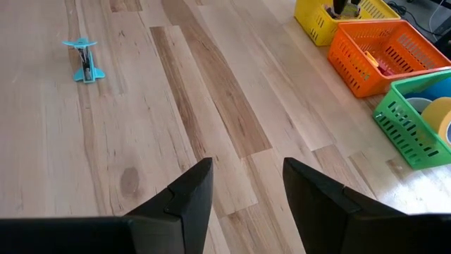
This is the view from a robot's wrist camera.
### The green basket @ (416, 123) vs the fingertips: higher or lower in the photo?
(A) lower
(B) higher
(B)

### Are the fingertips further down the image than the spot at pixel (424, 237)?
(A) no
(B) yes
(A)

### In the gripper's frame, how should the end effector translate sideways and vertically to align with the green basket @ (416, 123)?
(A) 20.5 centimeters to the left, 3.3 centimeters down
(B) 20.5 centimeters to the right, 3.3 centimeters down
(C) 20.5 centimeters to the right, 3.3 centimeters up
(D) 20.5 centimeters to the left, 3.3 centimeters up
(B)

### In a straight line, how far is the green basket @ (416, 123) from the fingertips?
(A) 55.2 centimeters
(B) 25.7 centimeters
(B)

